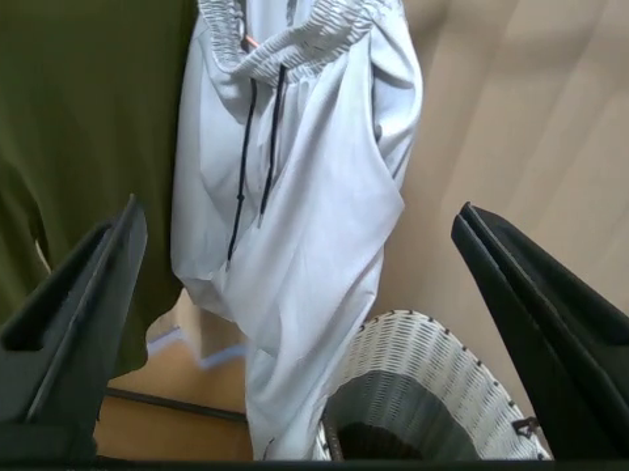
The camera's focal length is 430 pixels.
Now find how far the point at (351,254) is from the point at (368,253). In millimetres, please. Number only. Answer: 17
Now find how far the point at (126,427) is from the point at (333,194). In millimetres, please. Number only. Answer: 871
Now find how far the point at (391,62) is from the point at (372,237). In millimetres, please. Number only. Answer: 149
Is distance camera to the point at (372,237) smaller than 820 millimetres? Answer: yes
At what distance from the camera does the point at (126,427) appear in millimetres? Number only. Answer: 955
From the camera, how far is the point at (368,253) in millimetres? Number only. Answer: 401
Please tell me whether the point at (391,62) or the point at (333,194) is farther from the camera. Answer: point at (333,194)
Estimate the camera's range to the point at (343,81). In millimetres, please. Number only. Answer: 362
